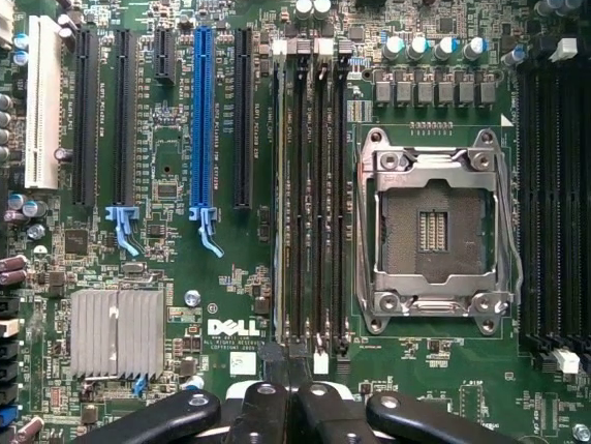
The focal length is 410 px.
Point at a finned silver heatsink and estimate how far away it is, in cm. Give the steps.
Pixel: (117, 325)
Edges: (71, 333), (163, 333)
Size in pixels = 163 − 71 = 92 px
Actual size ≈ 4.5 cm
Distance from the camera = focal length × actual size ÷ size in pixels = 410 × 4.5 ÷ 92 = 20.1 cm
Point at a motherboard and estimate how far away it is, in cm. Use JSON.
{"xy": [299, 149], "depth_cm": 20.8}
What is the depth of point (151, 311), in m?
0.202
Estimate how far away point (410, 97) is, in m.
0.205
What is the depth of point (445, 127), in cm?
20.7
